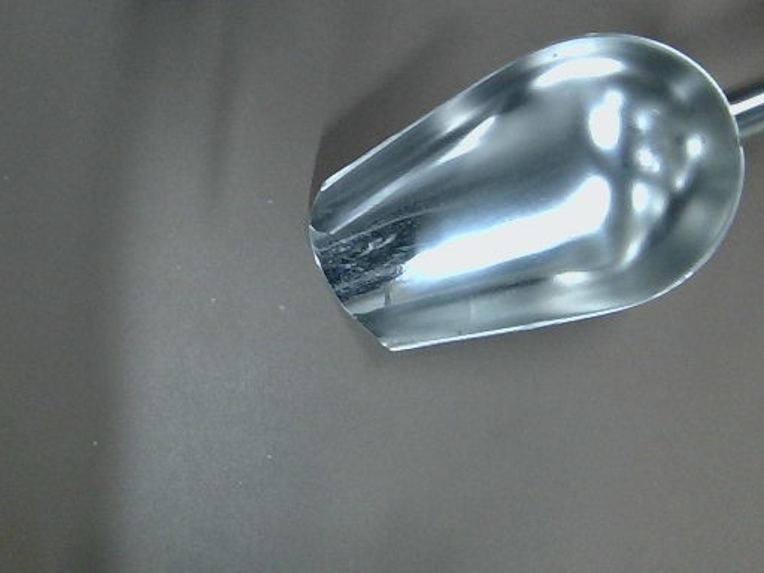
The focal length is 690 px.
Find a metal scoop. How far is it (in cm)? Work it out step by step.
Location: (572, 185)
Endpoints: (517, 60), (586, 317)
Span in the image = sqrt((586 - 517)^2 + (317 - 60)^2) = 266 px
Physical span: about 9.7 cm
Depth = focal length * physical span / span in the image = 690 * 9.7 / 266 = 25.2 cm
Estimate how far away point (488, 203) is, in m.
0.250
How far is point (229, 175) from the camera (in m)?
0.261
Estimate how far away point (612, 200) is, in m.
0.247
